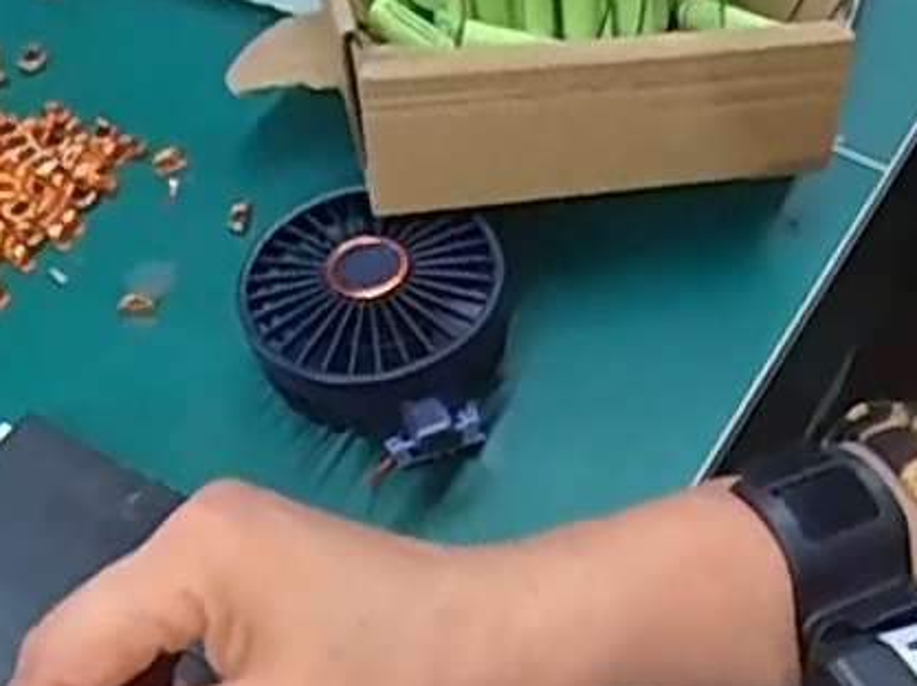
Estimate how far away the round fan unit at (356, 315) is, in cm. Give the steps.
Endpoints: (378, 218), (378, 475)
True span ≈ 8.8 cm
Span in pixels = 475 - 218 = 257 px
Focal length ≈ 1230 px
Distance = focal length × true span / span in pixels = 1230 × 8.8 / 257 = 42.1 cm
